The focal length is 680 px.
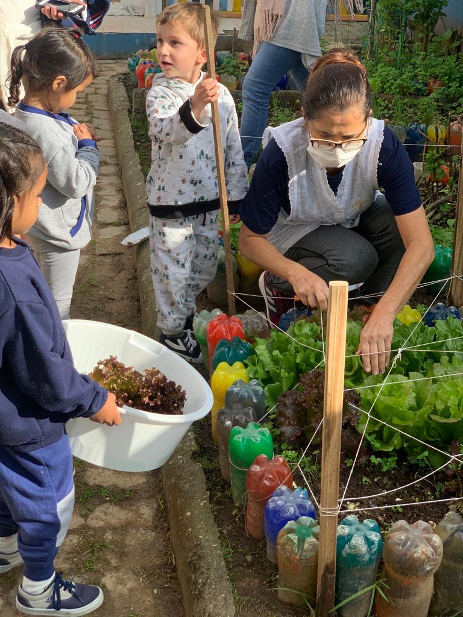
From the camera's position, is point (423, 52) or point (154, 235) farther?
point (423, 52)

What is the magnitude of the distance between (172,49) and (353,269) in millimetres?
1277

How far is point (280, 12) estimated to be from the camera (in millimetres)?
4531

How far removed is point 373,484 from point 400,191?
121cm

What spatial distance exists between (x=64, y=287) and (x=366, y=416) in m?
1.50

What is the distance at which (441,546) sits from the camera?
5.90ft

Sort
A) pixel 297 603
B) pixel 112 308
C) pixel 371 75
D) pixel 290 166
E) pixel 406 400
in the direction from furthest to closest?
pixel 371 75
pixel 112 308
pixel 290 166
pixel 406 400
pixel 297 603

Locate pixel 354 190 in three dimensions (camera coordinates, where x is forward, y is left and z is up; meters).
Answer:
(2.98, -0.54, 0.52)

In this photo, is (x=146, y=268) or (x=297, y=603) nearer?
(x=297, y=603)

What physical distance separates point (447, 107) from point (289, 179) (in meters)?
3.95

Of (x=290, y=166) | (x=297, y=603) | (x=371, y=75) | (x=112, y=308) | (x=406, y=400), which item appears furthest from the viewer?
(x=371, y=75)

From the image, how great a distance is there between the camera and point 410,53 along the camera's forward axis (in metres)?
7.80

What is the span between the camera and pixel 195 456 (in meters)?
2.68

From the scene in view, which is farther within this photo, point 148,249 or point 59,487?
point 148,249

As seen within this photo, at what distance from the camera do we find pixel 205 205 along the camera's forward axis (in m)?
3.20

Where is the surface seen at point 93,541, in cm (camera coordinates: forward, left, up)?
(251, 51, -86)

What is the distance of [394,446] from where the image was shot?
2.42 meters

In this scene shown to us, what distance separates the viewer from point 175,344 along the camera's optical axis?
336 cm

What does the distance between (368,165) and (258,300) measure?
3.50 feet

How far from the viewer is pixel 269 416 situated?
2.69 metres

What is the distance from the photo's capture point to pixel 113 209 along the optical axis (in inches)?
218

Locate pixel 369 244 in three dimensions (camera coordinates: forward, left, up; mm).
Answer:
(3129, -634, 291)

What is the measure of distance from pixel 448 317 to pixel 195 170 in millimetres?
1289
